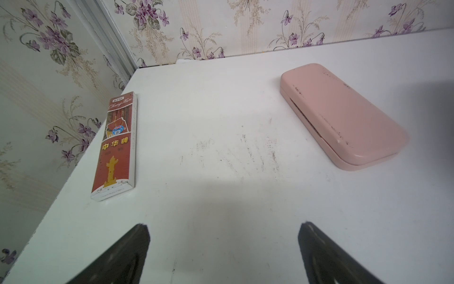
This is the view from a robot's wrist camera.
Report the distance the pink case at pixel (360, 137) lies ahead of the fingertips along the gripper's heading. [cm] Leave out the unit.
9
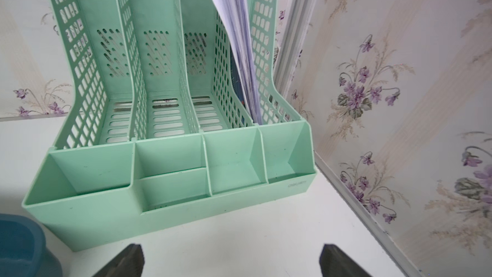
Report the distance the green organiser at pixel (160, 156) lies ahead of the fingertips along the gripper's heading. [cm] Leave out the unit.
15
